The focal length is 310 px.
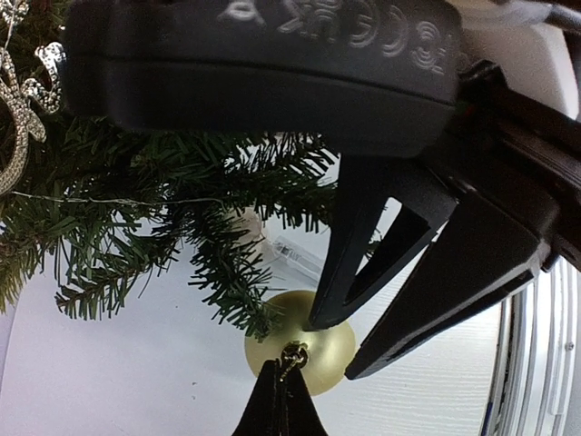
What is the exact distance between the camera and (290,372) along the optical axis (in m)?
0.082

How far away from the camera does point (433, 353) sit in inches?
11.30

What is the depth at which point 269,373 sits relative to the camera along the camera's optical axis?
8.1 cm

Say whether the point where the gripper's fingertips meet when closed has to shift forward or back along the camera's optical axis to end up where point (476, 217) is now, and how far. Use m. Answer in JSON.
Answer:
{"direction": "back", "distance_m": 0.032}

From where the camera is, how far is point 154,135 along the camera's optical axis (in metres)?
0.090

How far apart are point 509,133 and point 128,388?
0.429m

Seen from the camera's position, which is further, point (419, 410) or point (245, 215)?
point (419, 410)

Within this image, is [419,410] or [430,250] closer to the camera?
[430,250]

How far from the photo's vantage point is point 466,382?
0.873 feet

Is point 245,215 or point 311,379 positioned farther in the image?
point 245,215

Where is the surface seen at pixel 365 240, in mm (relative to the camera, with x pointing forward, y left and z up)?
(103, -28, -9)

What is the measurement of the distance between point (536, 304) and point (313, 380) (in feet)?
1.091

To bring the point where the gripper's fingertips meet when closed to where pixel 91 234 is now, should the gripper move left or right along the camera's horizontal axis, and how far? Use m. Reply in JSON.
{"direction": "left", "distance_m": 0.070}

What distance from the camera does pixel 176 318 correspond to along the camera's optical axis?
343 millimetres

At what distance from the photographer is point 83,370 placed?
1.078 ft

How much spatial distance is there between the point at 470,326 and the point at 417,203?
281 mm

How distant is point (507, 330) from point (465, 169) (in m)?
0.343

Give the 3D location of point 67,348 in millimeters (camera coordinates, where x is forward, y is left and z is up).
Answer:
(343, 310, -195)

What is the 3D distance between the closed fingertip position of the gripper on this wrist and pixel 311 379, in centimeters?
3.6

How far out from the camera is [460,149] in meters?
0.067

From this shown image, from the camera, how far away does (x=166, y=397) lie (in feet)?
1.003

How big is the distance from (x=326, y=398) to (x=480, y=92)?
12.49 inches

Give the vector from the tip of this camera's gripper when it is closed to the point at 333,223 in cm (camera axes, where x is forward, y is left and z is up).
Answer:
(1.0, -1.7, 4.9)

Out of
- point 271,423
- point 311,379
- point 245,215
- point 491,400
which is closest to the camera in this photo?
point 271,423

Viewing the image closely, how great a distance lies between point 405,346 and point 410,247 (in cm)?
4.1

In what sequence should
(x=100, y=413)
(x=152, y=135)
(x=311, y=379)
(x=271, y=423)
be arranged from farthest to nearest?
(x=100, y=413) > (x=311, y=379) > (x=152, y=135) > (x=271, y=423)

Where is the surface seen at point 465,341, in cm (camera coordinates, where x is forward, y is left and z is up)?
(28.5, -20.5, -14.4)
